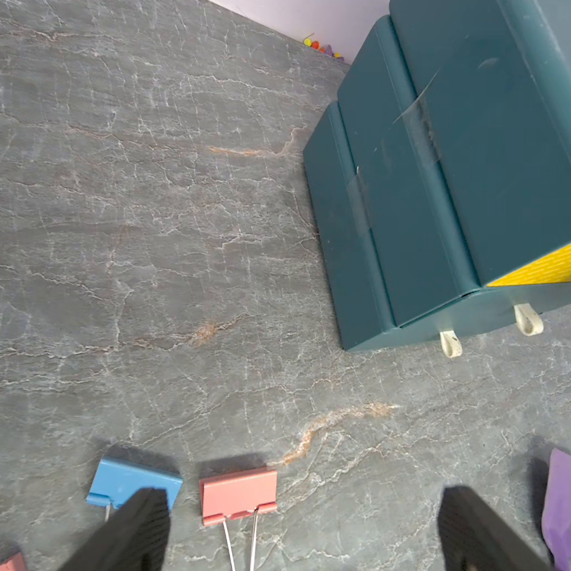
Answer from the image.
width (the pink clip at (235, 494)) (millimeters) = 29
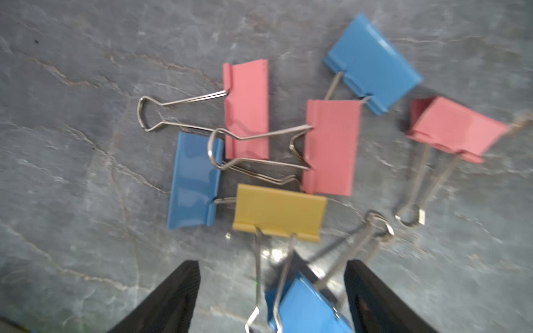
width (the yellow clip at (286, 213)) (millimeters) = 26
